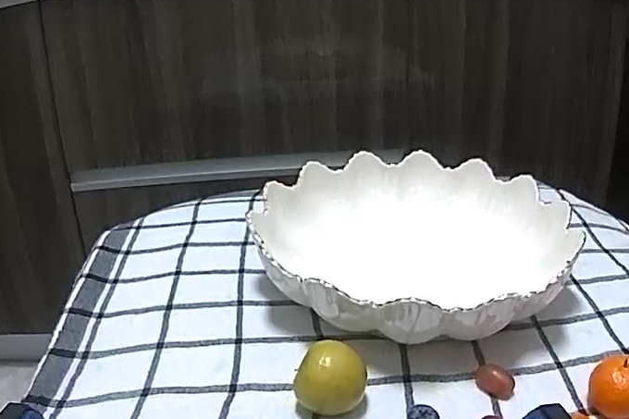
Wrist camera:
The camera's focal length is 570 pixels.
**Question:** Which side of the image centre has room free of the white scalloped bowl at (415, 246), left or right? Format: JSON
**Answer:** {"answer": "left"}

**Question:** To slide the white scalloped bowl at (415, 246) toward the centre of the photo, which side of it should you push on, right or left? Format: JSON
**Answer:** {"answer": "right"}

